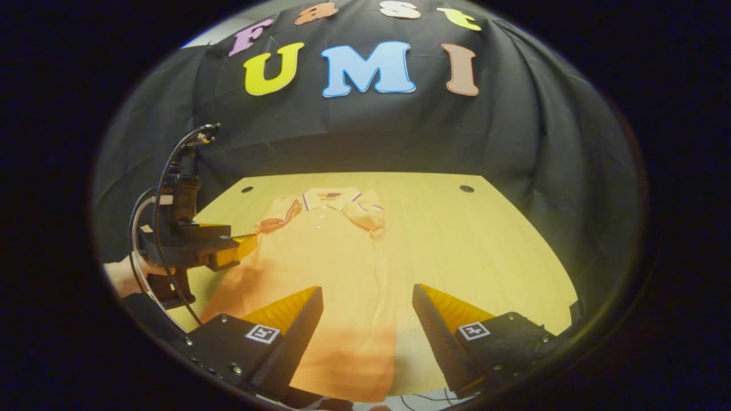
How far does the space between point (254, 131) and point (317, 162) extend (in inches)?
14.07

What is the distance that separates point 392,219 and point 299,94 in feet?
2.131

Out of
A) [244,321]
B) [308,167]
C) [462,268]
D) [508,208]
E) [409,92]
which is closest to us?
[244,321]

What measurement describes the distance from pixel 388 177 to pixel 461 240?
0.396 m

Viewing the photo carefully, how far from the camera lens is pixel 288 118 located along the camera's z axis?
2.006 ft

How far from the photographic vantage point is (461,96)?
499 millimetres

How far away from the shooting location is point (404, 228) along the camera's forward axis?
1.303ft

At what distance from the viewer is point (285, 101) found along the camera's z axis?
56.9cm

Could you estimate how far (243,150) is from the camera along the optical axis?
0.686 m

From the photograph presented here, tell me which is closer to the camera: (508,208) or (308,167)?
(508,208)

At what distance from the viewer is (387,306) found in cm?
23.5

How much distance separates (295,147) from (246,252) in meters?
0.592

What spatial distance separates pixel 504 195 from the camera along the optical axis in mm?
678

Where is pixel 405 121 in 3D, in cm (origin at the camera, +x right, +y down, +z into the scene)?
(14.6, -37.5, 59.6)

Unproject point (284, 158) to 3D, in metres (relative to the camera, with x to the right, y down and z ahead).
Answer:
(-0.351, -0.252, 0.710)

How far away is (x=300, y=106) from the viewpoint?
1.914ft

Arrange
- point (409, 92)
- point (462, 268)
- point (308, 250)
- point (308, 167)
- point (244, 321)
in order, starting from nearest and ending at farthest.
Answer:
1. point (244, 321)
2. point (462, 268)
3. point (308, 250)
4. point (409, 92)
5. point (308, 167)

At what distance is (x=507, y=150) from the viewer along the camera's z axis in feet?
1.851

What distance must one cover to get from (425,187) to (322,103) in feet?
1.715

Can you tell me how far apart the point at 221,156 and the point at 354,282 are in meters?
0.966

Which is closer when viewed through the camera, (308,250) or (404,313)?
(404,313)

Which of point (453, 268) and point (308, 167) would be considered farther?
point (308, 167)

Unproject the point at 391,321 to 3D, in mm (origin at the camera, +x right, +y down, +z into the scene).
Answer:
(36, 177, 213)
